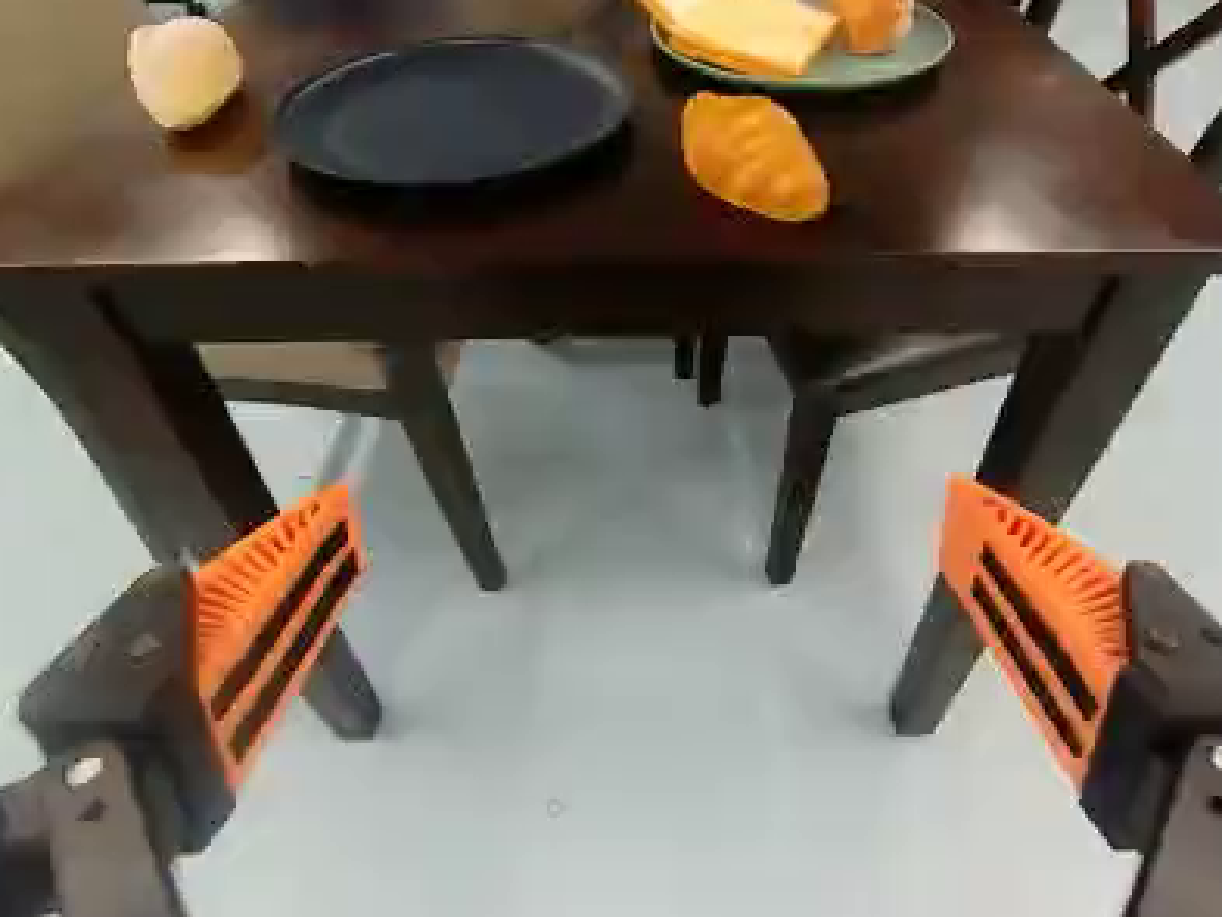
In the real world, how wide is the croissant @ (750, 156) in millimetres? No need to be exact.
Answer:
That'd be about 89 millimetres.
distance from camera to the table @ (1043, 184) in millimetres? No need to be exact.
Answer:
It's about 472 millimetres away.
